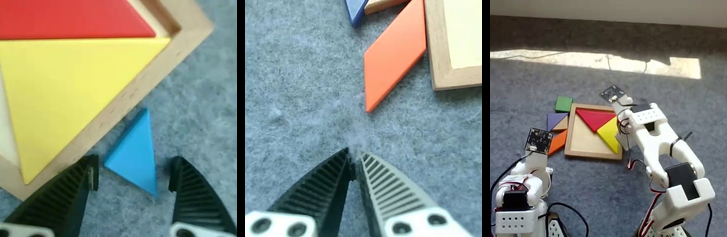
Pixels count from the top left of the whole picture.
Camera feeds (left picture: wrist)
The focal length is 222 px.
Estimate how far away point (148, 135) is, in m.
0.10
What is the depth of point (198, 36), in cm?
8.5
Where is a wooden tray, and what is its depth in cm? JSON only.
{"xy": [184, 39], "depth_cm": 8.5}
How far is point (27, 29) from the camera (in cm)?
8.3
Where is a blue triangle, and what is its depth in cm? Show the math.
Position in the image: (135, 150)
Edge pixels: (105, 158), (153, 152)
Apparent span = √((153 − 105)² + (158 − 152)²) = 48 px
Actual span ≈ 2.3 cm
Depth = focal length × actual span ÷ apparent span = 222 × 2.3 ÷ 48 = 10.6 cm
